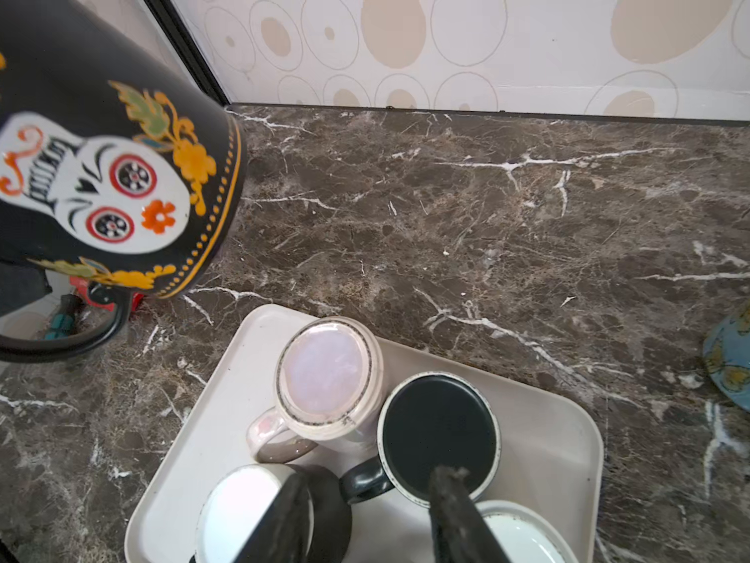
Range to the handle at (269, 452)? around 25.8 centimeters
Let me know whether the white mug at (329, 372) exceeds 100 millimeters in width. nope
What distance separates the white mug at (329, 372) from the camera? around 23.5 centimeters
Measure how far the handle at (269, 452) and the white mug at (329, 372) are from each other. around 8.2 centimeters
